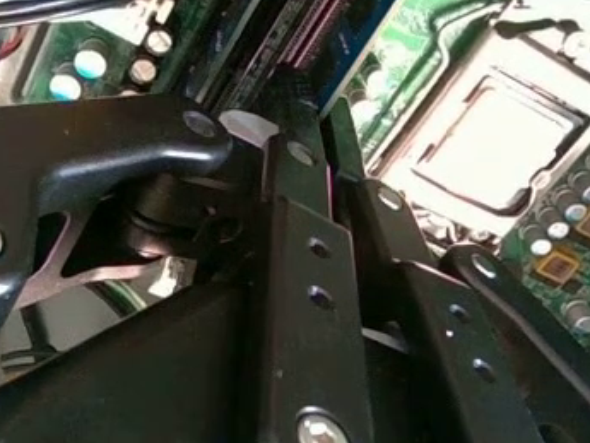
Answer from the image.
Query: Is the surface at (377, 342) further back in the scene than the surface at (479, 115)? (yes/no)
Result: no
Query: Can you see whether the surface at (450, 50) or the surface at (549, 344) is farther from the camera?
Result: the surface at (450, 50)
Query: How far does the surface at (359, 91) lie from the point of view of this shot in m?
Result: approximately 0.179 m
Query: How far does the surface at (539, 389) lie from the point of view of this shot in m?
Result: approximately 0.107 m
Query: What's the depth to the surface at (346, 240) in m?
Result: approximately 0.106 m
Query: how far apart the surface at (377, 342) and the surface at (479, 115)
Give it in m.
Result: approximately 0.102 m
